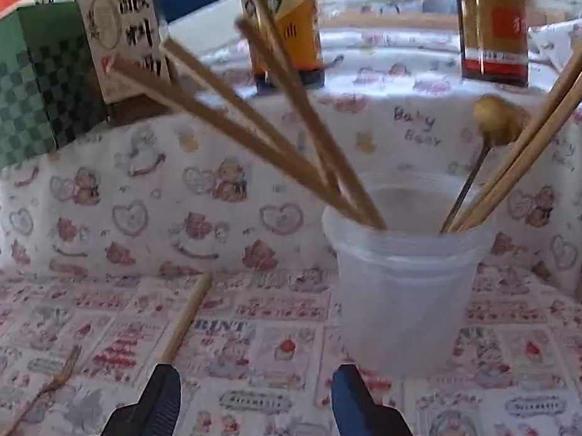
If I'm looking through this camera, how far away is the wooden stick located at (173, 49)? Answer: Looks like 14.9 cm.
